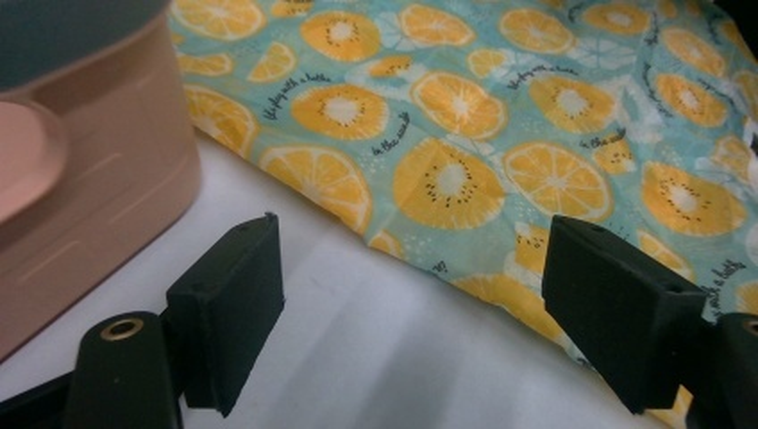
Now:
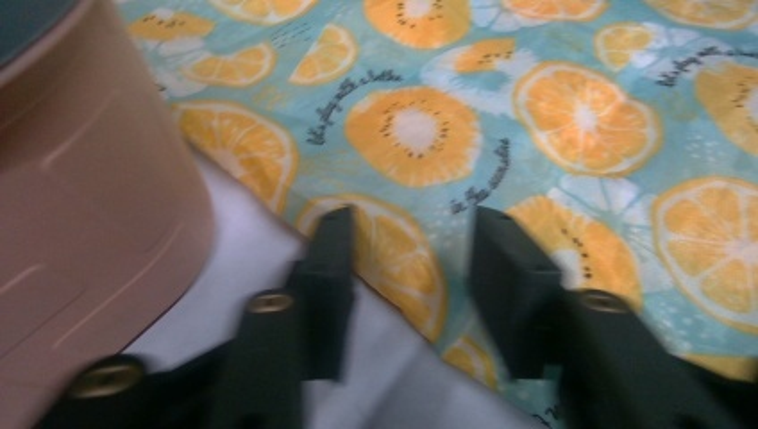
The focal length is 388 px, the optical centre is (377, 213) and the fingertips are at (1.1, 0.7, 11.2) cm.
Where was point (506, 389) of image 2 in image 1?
[410, 258]
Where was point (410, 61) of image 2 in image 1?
[336, 69]
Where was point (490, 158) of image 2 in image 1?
[396, 121]
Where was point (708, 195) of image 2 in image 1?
[534, 152]
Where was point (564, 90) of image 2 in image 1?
[445, 88]
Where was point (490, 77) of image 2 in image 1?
[394, 80]
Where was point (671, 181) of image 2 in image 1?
[513, 144]
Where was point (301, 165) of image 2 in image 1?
[260, 128]
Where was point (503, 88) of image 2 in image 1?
[403, 86]
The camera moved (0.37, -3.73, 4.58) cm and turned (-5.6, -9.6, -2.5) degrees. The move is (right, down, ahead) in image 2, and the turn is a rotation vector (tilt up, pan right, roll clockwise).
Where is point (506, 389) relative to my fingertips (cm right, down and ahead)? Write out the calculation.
Match in image 1: (410, 258)
Lens distortion: small
Without the rotation = (410, 258) rotated by (5.6, 9.6, 2.5) degrees = (475, 223)
Parallax in y = 223 - 389 = -166 px
Pixels from centre = 223 - 213 = 10 px
Depth = (focal length * move down - pixels from centre * move ahead) / parallax = (388 * (-3.73) - 10 * 4.58) / (-166) = (-1447.24 - 45.8) / (-166) = -1493.04 / (-166) = 9.0 cm
Right of the camera = (x - centre x) * depth / focal length = (506 - 377) * 9.0 / 388 = 3.0 cm
Down from the camera = (y - centre y) * depth / focal length = (389 - 213) * 9.0 / 388 = 4.1 cm
Offset = (right, down, depth) - fingertips = (3.0, 4.1, 9.0) - (1.1, 0.7, 11.2) = (1.9, 3.4, -2.2) cm
Between the fingers? no
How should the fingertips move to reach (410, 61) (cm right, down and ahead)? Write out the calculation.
Match in image 1: (336, 69)
Lens distortion: small
Without the rotation = (336, 69) rotated by (5.6, 9.6, 2.5) degrees = (408, 24)
Parallax in y = 24 - 61 = -37 px
Pixels from centre = 24 - 213 = -189 px
Depth = (focal length * move down - pixels from centre * move ahead) / parallax = (388 * (-3.73) - (-189) * 4.58) / (-37) = (-1447.24 - (-865.62)) / (-37) = -581.62 / (-37) = 15.7 cm
Right of the camera = (x - centre x) * depth / focal length = (410 - 377) * 15.7 / 388 = 1.3 cm
Down from the camera = (y - centre y) * depth / focal length = (61 - 213) * 15.7 / 388 = -6.2 cm
Offset = (right, down, depth) - fingertips = (1.3, -6.2, 15.7) - (1.1, 0.7, 11.2) = (0.2, -6.9, 4.5) cm
Between the fingers? no
